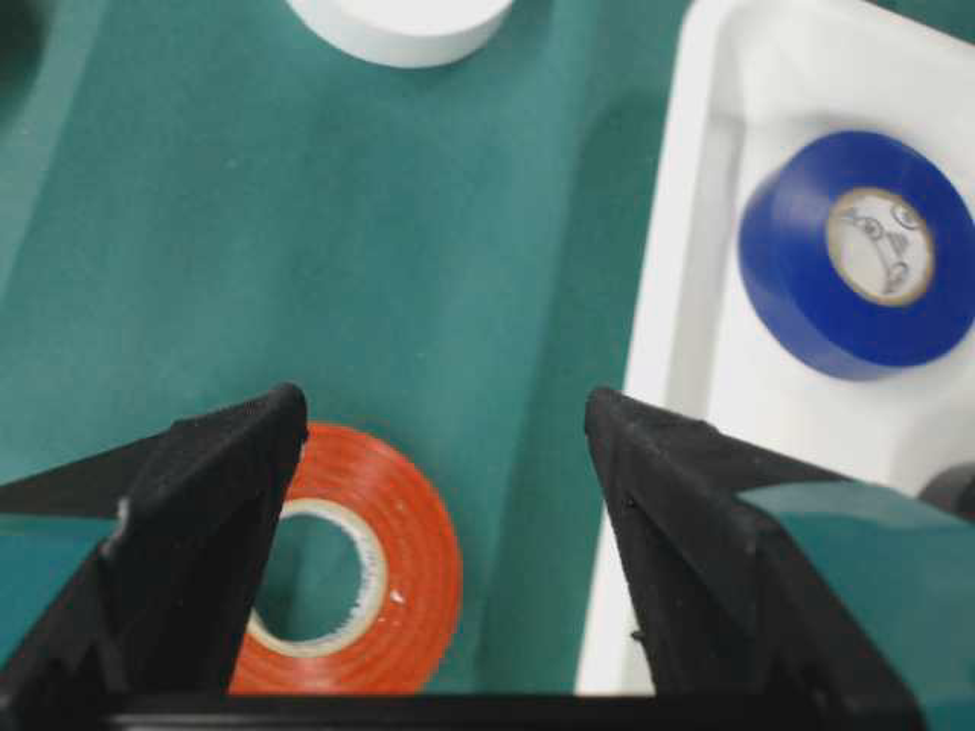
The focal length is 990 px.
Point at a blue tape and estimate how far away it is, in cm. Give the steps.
Pixel: (844, 334)
Endpoints: (857, 131), (857, 378)
Span in pixels = 378 - 131 = 247 px
Physical span ≈ 7.6 cm
Depth = focal length × physical span / span in pixels = 990 × 7.6 / 247 = 30.5 cm
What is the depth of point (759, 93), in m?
0.311
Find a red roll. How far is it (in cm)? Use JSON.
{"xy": [351, 471], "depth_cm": 24.3}
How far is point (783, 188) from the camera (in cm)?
29.1
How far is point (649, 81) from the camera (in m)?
0.313
